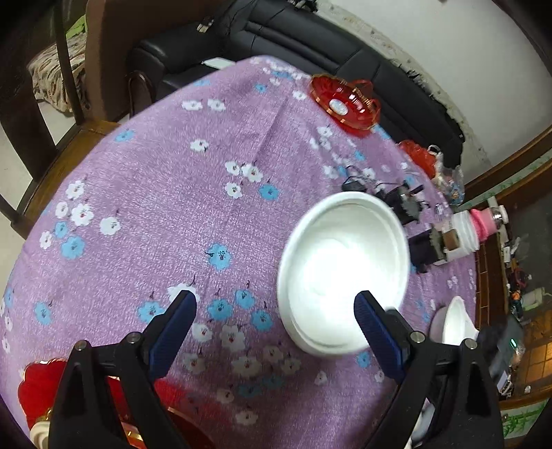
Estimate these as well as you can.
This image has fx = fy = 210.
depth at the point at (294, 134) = 29.3 cm
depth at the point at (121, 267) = 14.7 cm
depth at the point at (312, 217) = 16.9 cm
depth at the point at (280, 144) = 27.4 cm
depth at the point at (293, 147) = 28.1 cm
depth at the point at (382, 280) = 20.5 cm
